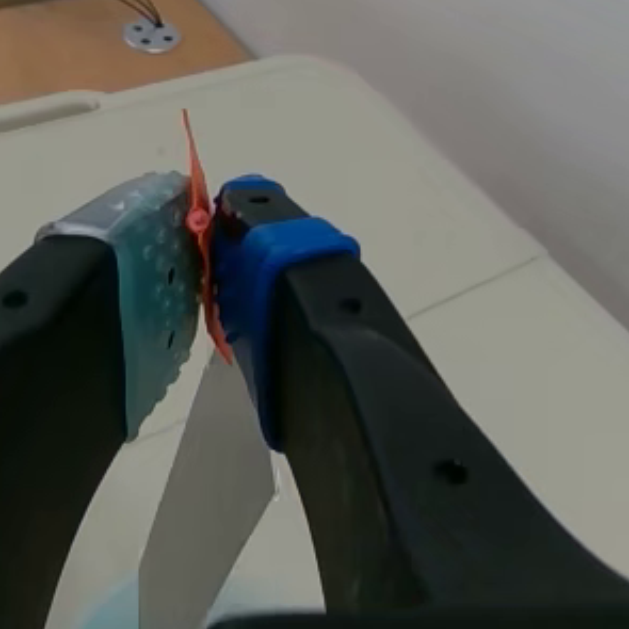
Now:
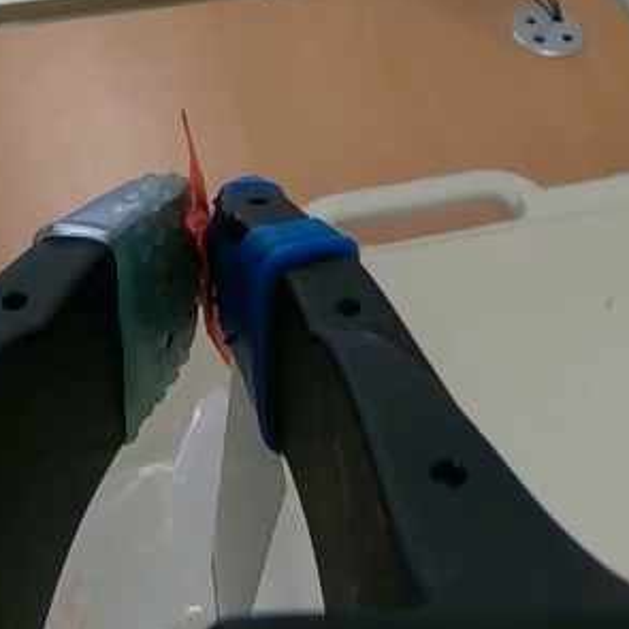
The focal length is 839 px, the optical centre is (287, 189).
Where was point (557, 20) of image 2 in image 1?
[159, 26]
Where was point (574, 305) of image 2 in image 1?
[133, 156]
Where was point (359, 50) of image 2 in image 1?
out of view
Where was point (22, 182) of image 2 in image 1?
out of view
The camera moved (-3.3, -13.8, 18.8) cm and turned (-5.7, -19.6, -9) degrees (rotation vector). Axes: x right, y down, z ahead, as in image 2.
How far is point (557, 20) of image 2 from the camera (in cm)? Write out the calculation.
Match in image 1: (159, 26)
Lens distortion: small
Corrected for the turn = (159, 26) rotated by (5.7, 19.6, 9) degrees = (484, -61)
Parallax in y = -61 - 20 = -81 px
Pixels from centre = -61 - 189 = -250 px
Depth = (focal length * move down - pixels from centre * move ahead) / parallax = (839 * (-13.8) - (-250) * 18.8) / (-81) = (-11578.2 - (-4700)) / (-81) = -6878.2 / (-81) = 84.9 cm
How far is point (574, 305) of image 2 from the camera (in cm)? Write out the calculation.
Match in image 1: (133, 156)
Lens distortion: small
Corrected for the turn = (133, 156) rotated by (5.7, 19.6, 9) degrees = (436, 70)
Parallax in y = 70 - 305 = -235 px
Pixels from centre = 70 - 189 = -119 px
Depth = (focal length * move down - pixels from centre * move ahead) / parallax = (839 * (-13.8) - (-119) * 18.8) / (-235) = (-11578.2 - (-2237.2)) / (-235) = -9341 / (-235) = 39.7 cm
